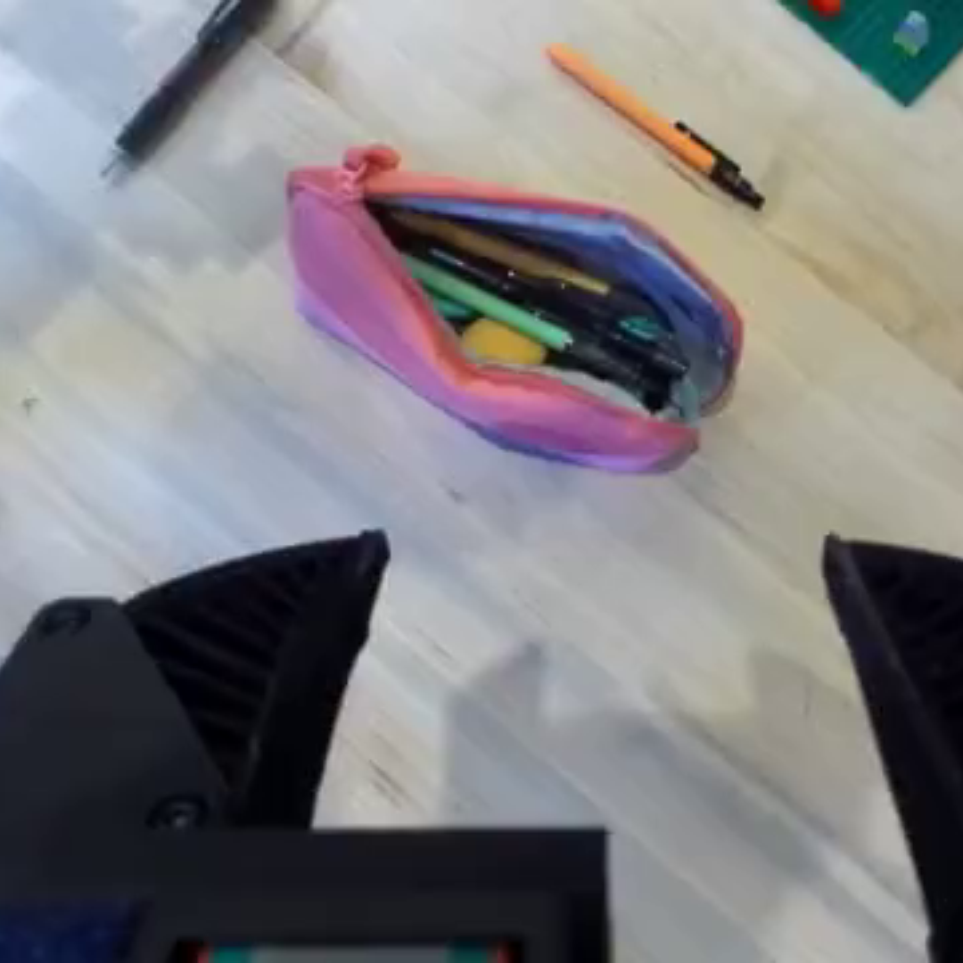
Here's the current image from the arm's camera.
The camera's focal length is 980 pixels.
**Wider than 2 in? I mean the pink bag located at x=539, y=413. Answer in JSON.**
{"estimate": true}

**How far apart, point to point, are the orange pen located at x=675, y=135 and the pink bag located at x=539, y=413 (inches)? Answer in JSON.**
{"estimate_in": 7.7}

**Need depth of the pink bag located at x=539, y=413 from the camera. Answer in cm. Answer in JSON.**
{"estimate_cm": 42.5}

